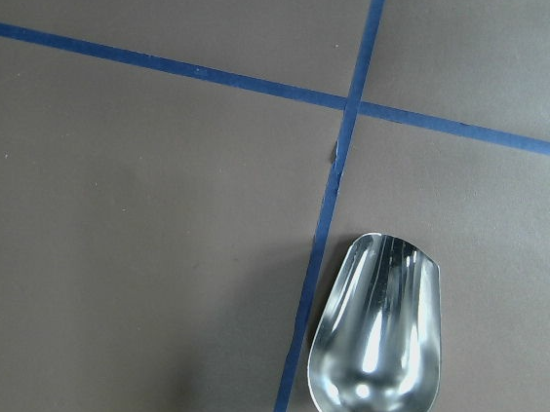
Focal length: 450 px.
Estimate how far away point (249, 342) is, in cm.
37.0
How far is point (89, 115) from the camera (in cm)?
35.5
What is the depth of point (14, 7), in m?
0.348
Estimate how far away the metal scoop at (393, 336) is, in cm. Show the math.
Physical size: about 9.6 cm
Edge pixels: (315, 336), (440, 336)
Size in pixels = 440 - 315 = 125 px
Distance = focal length * physical size / size in pixels = 450 * 9.6 / 125 = 34.6 cm
